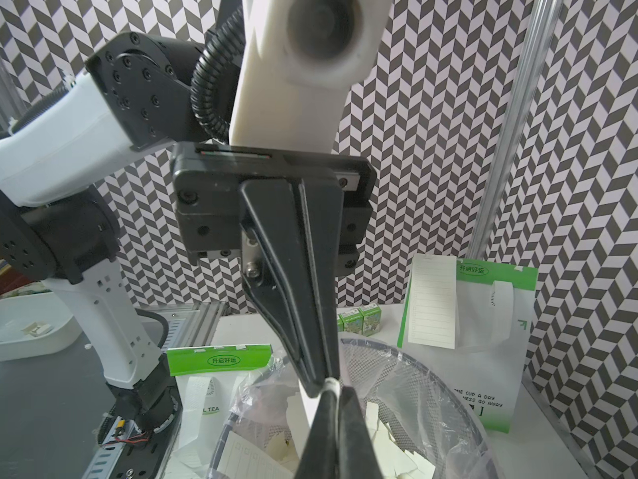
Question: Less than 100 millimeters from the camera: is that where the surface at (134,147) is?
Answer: no

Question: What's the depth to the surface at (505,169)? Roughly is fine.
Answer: The surface at (505,169) sits about 63 centimeters away.

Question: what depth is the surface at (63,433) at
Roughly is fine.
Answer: Its depth is about 50 centimeters.

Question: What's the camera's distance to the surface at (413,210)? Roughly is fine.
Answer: Looks like 69 centimeters.

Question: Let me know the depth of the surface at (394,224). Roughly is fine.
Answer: The camera is 71 centimeters from the surface at (394,224).

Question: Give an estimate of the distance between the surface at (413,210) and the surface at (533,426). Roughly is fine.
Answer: Approximately 47 centimeters.

